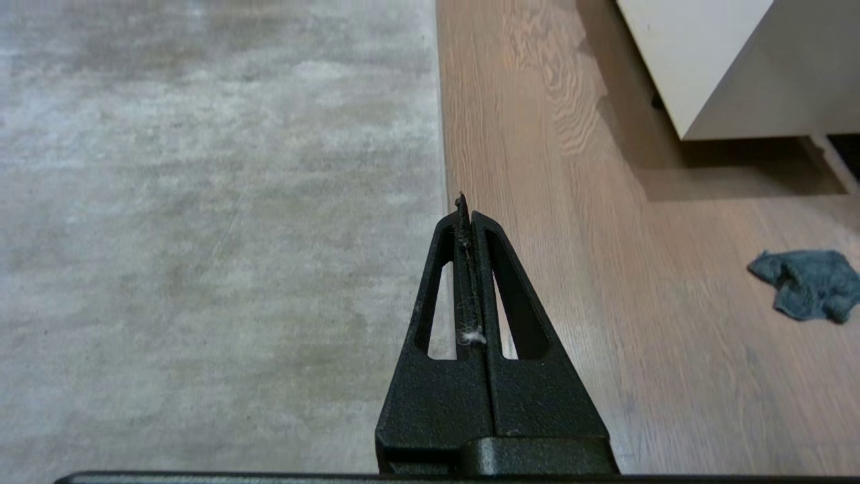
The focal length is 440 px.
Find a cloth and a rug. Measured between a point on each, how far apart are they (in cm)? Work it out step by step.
Cloth: at (810, 283), depth ≈ 75.9 cm
Rug: at (202, 234), depth ≈ 87.8 cm
Gap in the image plane ≈ 113.1 cm
Depth gap = 87.8 − 75.9 = 11.9 cm
Straight-line distance = √(gap in the image plane² + depth gap²) = √(113.1² + 11.9²) = 113.7 cm
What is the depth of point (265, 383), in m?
0.726
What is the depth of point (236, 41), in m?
1.197
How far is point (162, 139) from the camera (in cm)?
101.1
